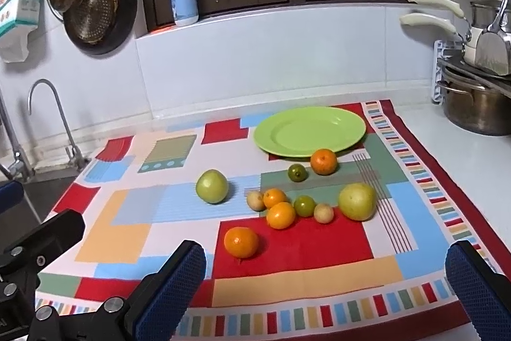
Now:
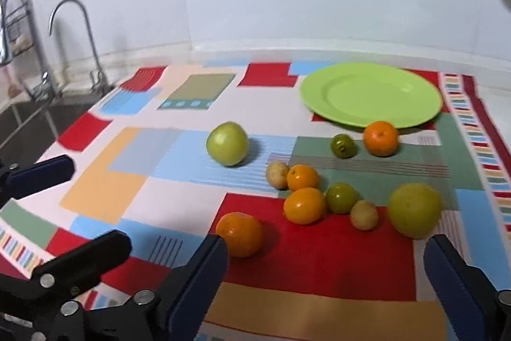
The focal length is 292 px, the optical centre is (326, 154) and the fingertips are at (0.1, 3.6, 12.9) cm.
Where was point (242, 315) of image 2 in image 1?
[257, 294]
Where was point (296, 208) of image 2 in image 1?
[276, 218]
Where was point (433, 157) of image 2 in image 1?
[365, 167]
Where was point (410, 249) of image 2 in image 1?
[361, 228]
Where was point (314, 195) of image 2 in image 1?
[287, 206]
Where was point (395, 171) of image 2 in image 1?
[339, 182]
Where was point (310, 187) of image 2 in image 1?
[282, 202]
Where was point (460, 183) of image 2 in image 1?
[389, 179]
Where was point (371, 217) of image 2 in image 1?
[329, 212]
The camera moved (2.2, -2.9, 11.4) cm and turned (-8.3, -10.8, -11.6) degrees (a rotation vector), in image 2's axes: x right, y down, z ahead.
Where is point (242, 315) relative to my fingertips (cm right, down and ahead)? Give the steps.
Match in image 1: (257, 294)
Lens distortion: too large to triangulate
Estimated depth: about 19.2 cm
Right of the camera: about -6.4 cm
Down from the camera: about 12.2 cm
Offset = (right, down, depth) - fingertips = (-6.4, 12.2, 19.2) - (0.1, 3.6, 12.9) = (-6.5, 8.6, 6.3) cm
Would the fingertips close on that exact spot? no
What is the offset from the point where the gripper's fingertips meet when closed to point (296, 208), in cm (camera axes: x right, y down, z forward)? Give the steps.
Match in image 1: (276, 218)
Lens distortion: small
Without the rotation = (276, 218) rotated by (8.3, 10.8, 11.6) degrees = (324, 169)
Disparity in y = 169 - 208 = -39 px
Pixels from centre = 169 - 154 = 15 px
Depth = (focal length * move down - pixels from centre * move ahead) / disparity = (292 * (-2.9) - 15 * 11.4) / (-39) = (-846.8 - 171) / (-39) = -1017.8 / (-39) = 26.1 cm
Right of the camera = (x - centre x) * depth / focal length = (296 - 326) * 26.1 / 292 = -2.7 cm
Down from the camera = (y - centre y) * depth / focal length = (208 - 154) * 26.1 / 292 = 4.8 cm
Offset = (right, down, depth) - fingertips = (-2.7, 4.8, 26.1) - (0.1, 3.6, 12.9) = (-2.8, 1.2, 13.2) cm
Would the fingertips close on that exact spot? no
